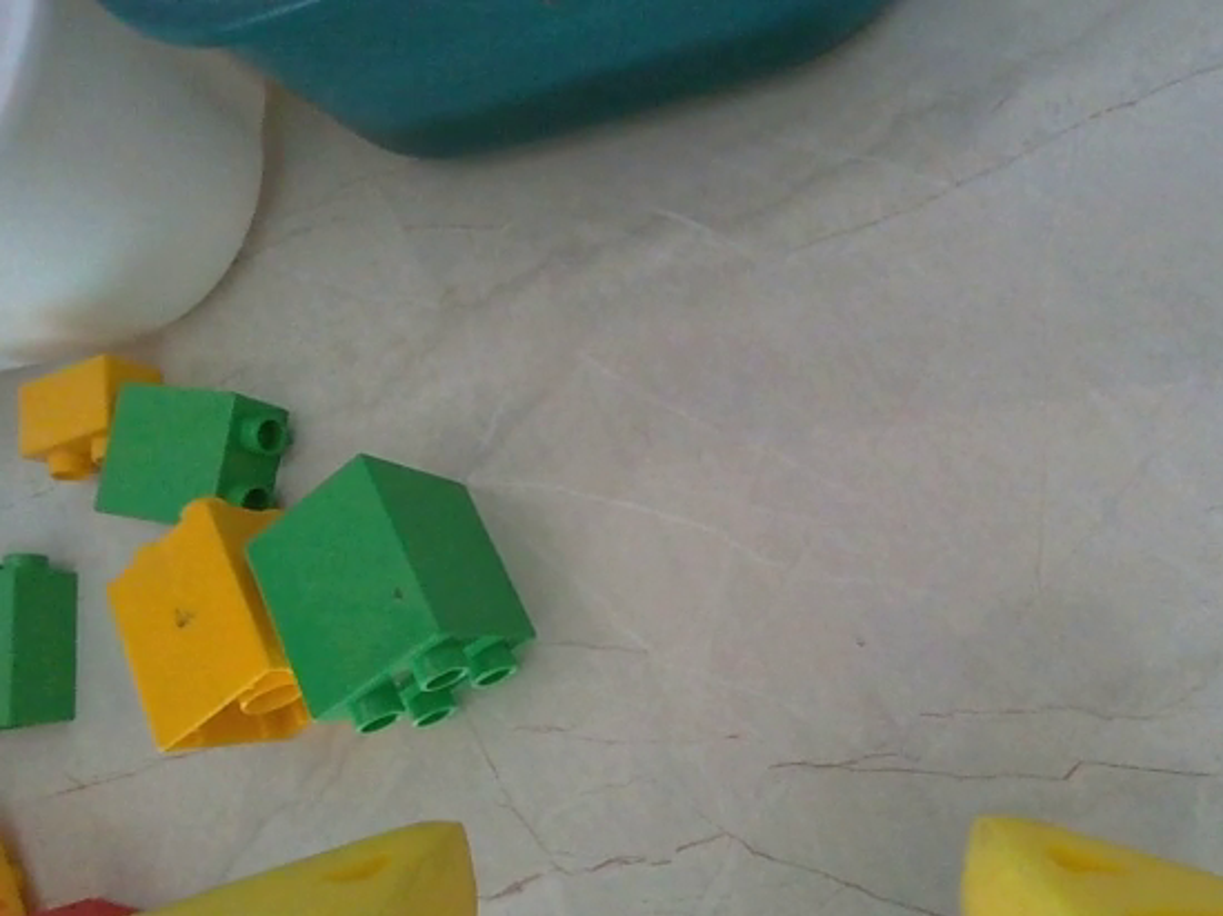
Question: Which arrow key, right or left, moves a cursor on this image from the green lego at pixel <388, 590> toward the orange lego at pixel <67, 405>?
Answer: left

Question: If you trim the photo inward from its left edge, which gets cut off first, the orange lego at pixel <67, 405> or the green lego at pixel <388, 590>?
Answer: the orange lego

